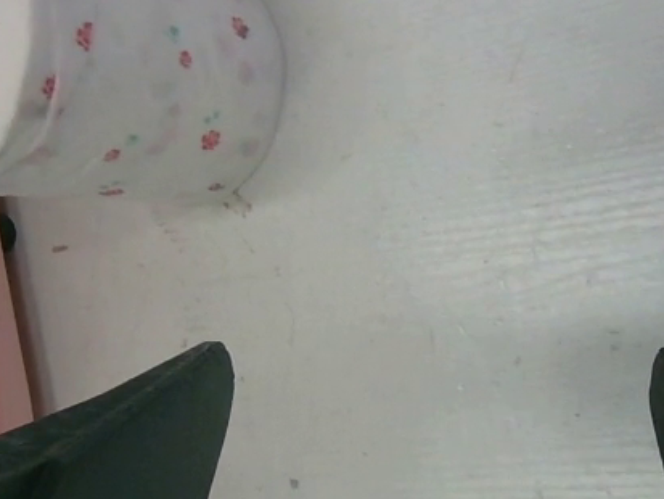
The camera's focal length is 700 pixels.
true distance point (611, 208) to point (430, 147) (centimeters)	7.6
point (373, 441) vs point (611, 208) closest	point (611, 208)
point (143, 152) depth value (centimeters)	27.1
point (216, 250) distance to camera (centimeters)	33.6
